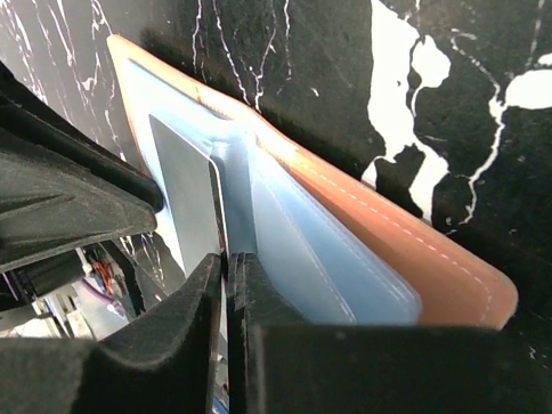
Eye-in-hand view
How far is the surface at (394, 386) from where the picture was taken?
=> Maybe 32 millimeters.
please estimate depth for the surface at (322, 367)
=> Approximately 33 millimeters.
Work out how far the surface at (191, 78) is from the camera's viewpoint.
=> Roughly 136 millimeters.
